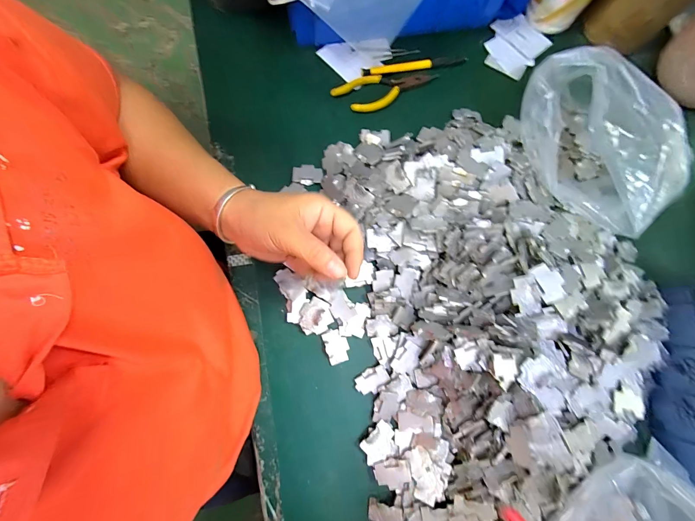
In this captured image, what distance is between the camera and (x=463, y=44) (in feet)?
1.326

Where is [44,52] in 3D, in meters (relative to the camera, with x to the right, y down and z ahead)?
(-0.169, -0.116, 0.167)

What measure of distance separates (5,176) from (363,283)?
0.901ft

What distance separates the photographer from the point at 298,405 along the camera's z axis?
0.324 m

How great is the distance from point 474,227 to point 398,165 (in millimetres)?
108

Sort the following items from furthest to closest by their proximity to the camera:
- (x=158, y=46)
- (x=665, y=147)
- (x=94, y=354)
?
(x=158, y=46), (x=665, y=147), (x=94, y=354)

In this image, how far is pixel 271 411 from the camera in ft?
1.053

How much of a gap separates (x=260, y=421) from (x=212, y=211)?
0.224 meters

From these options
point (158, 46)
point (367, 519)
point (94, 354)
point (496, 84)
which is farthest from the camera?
point (158, 46)

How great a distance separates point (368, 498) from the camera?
0.309 metres

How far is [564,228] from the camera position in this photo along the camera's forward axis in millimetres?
315

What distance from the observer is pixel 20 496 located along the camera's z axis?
0.111 m

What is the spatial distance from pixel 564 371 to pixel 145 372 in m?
0.347

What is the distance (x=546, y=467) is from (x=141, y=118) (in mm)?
484

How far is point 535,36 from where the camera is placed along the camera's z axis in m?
0.406

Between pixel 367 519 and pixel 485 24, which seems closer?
pixel 367 519

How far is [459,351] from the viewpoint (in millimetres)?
294

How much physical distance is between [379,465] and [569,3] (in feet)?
1.927

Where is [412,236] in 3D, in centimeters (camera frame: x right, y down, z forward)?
(6.9, -2.5, 31.5)

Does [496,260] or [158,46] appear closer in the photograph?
[496,260]

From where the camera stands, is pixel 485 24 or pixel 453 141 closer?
pixel 453 141

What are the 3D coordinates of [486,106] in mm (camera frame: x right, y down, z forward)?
(193, -213, 415)

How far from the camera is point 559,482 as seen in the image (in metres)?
0.283
